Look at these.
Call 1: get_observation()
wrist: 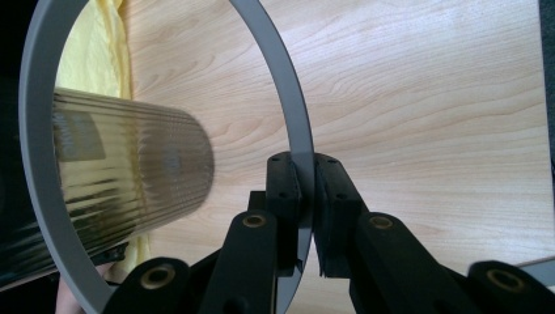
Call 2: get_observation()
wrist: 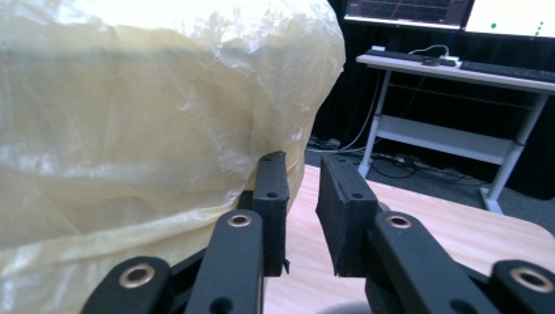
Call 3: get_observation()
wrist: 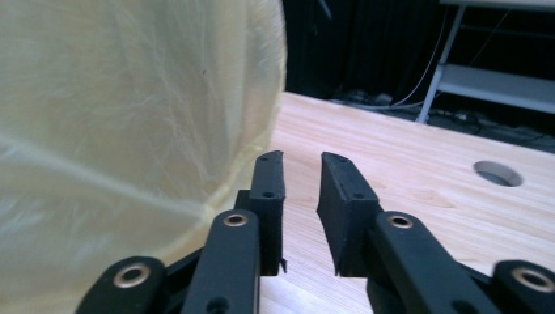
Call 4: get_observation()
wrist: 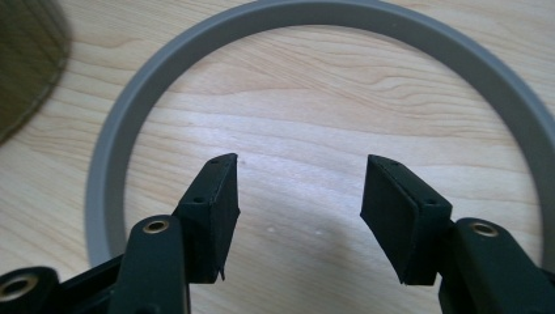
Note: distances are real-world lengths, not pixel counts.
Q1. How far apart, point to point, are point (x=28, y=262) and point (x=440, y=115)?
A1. Best guess: 20 cm.

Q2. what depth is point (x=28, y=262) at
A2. Somewhere near 12 cm.

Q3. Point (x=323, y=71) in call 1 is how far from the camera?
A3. Roughly 32 cm from the viewpoint.

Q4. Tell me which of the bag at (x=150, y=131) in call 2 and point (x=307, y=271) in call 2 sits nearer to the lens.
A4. the bag at (x=150, y=131) in call 2

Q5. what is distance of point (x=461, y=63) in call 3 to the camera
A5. Roughly 157 cm.

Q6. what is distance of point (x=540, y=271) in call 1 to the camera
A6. Around 24 cm.

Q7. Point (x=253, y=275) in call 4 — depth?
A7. Depth: 11 cm.

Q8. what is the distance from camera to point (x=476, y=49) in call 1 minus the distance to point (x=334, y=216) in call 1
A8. About 18 cm further away.

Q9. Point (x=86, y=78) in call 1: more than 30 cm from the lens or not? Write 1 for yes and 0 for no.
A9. 1

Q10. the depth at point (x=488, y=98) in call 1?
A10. Close to 25 cm.

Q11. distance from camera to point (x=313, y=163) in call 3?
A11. Point (x=313, y=163) in call 3 sits about 35 cm away.

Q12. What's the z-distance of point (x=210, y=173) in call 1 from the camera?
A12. Around 40 cm.

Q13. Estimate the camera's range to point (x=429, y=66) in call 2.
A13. I'd estimate 130 cm.

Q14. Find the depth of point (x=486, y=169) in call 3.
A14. That's 34 cm.

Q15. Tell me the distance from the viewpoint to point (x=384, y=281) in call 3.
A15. Approximately 7 cm.

